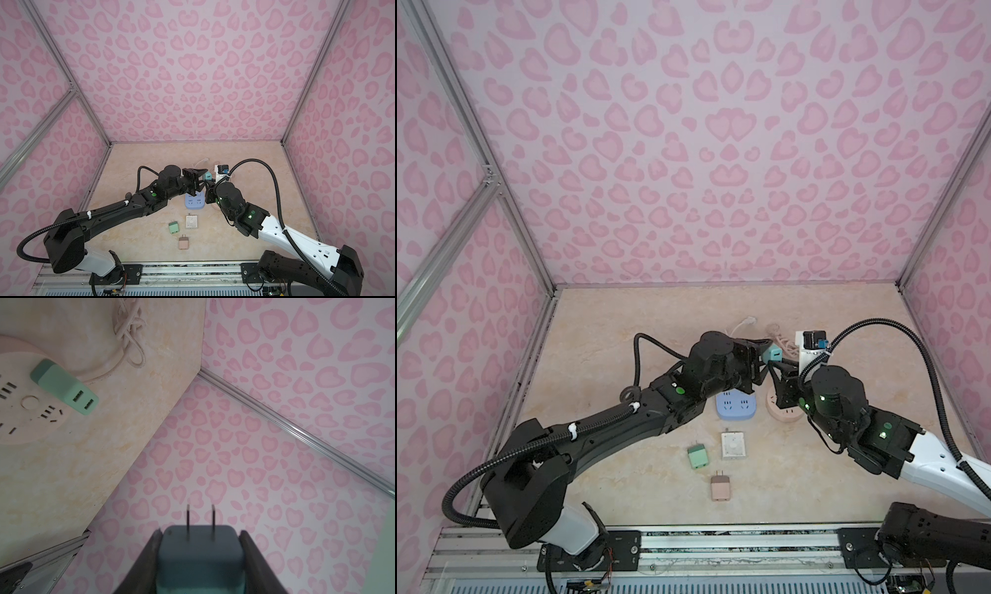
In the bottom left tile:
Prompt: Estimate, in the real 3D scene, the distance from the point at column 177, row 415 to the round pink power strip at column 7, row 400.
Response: 56.3 cm

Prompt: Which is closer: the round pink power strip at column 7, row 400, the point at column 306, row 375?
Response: the round pink power strip at column 7, row 400

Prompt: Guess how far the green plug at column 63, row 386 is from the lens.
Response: 16.5 cm

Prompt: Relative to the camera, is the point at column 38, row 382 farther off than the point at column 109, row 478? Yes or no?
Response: no

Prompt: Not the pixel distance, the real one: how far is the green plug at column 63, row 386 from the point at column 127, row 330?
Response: 13.9 cm

